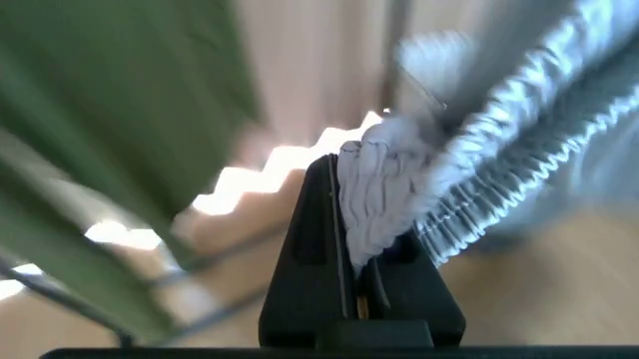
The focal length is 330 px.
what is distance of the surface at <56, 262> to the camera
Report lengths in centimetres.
About 30.8 centimetres from the camera.
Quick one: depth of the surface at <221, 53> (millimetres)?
That's 546 millimetres.
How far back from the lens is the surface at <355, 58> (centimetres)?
89.5 centimetres, roughly.
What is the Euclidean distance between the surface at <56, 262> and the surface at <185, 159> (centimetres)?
21.8 centimetres
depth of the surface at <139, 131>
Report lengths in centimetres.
Looks like 40.3 centimetres.
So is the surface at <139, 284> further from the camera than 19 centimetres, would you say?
yes
